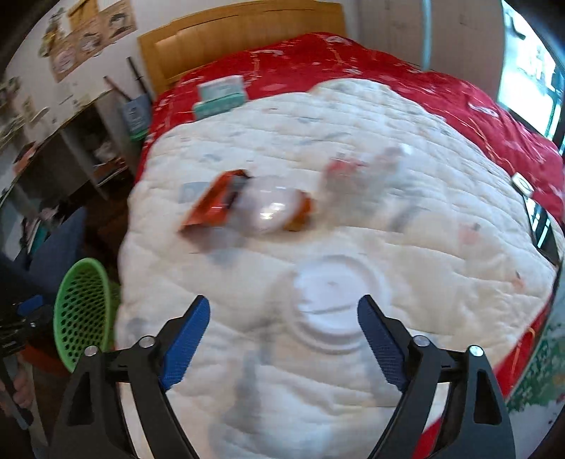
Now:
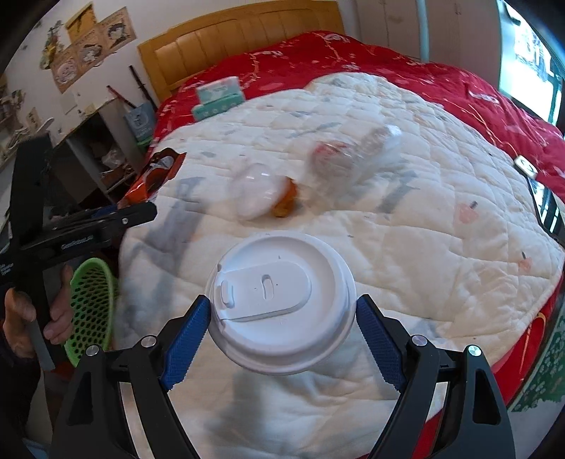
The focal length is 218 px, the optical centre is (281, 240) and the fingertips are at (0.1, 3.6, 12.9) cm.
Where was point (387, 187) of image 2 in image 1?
[397, 205]
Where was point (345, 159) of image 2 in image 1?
[361, 178]
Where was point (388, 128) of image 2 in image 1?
[401, 148]
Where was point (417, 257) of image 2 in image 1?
[424, 277]
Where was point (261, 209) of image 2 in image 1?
[277, 224]
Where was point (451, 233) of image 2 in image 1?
[455, 254]
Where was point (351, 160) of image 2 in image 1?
[367, 180]
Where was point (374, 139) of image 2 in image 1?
[388, 159]
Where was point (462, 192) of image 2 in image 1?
[466, 213]
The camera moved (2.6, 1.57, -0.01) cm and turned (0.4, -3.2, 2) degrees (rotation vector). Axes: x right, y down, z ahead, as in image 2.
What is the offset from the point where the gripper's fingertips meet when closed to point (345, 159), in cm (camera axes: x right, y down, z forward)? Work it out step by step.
In image 1: (361, 178)
Lens distortion: small
Corrected for the turn = (361, 178) rotated by (-0.4, 3.2, -2) degrees = (373, 175)
Disparity in x = 373 - 345 = 28 px
Pixels from centre = 373 - 281 = 92 px
Depth = (focal length · move right - pixels from centre · move ahead) / disparity = (218 · 2.6 - 92 · (-0.01)) / 28 = (566.8 - (-0.92)) / 28 = 567.72 / 28 = 20.3 cm
Right of the camera ≈ 6.4 cm
Down from the camera ≈ -8.2 cm
From the fingertips = (right, down, depth) - fingertips = (6.4, -8.2, 20.3) - (0.1, 3.6, 12.9) = (6.3, -11.8, 7.4) cm
Between the fingers? no
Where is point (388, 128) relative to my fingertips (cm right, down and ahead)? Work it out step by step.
In image 1: (401, 148)
Lens distortion: too large to triangulate
Depth ≈ 19.3 cm
Right of the camera ≈ 11.6 cm
Down from the camera ≈ -12.1 cm
From the fingertips = (right, down, depth) - fingertips = (11.6, -12.1, 19.3) - (0.1, 3.6, 12.9) = (11.5, -15.7, 6.4) cm
Between the fingers? no
